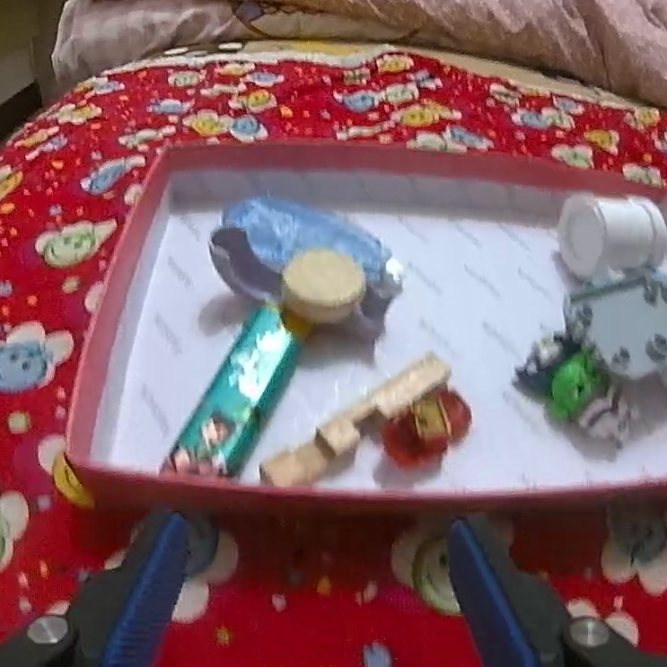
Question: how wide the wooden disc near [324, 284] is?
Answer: ~3.0 centimetres

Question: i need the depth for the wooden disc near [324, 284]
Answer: ~19.8 centimetres

